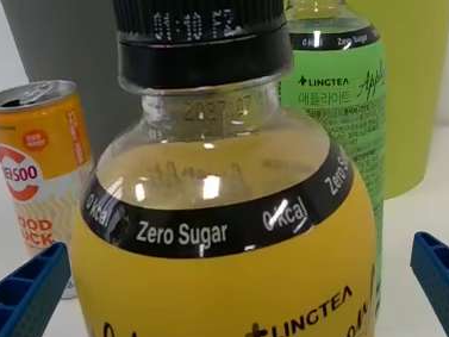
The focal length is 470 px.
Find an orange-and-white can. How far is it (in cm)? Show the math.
Pixel: (43, 150)
Edges: (5, 176), (89, 154)
Size in pixels = √((89 - 5)² + (176 - 154)²) = 87 px
True size ≈ 4.9 cm
Distance = focal length × true size / size in pixels = 470 × 4.9 / 87 = 26.5 cm
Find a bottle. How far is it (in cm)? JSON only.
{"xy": [225, 282], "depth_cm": 7.1}
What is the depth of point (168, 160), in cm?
8.0
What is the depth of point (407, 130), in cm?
36.3
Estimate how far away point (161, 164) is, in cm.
8.0
